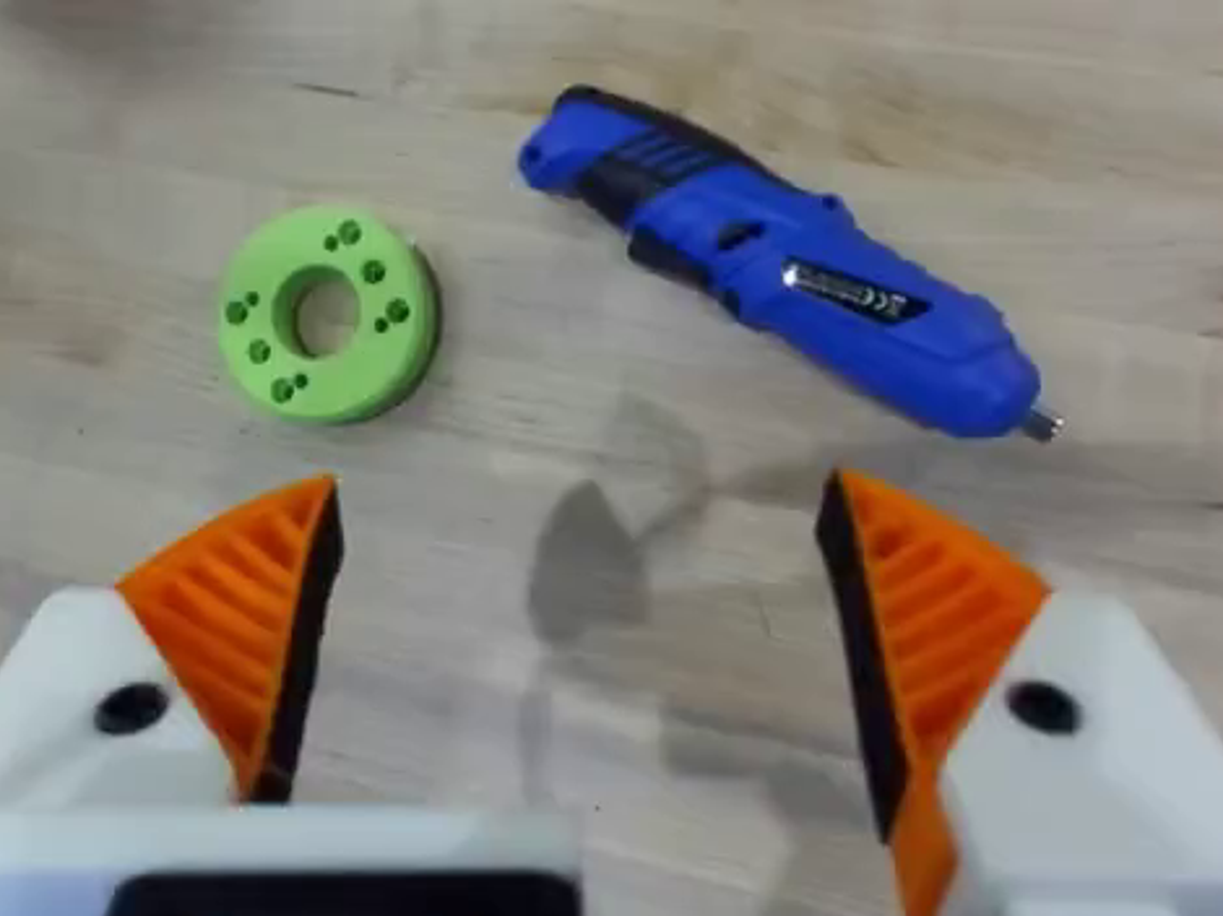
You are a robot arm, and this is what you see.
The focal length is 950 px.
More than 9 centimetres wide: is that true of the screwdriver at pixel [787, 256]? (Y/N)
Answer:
N
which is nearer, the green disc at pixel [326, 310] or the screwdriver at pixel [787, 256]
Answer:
the screwdriver
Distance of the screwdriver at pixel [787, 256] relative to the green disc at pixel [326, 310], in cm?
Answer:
19.1 centimetres
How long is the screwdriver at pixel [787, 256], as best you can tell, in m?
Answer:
0.203 metres
